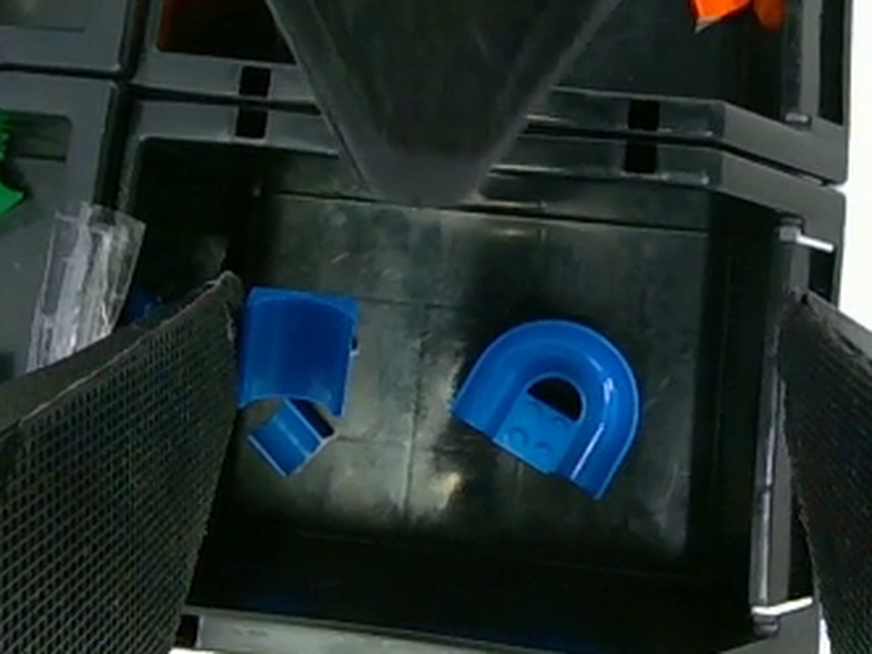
### Poking the blue lego at (552,369) so it drifts away from the blue block at (290,439): left or right side, as the camera sees it?
A: left B: right
A: left

### After a 180-degree roll of the camera about its lens axis, is the blue block at (290,439) pictured to the right or left of the blue lego at (552,369)?
A: right B: left
A: right

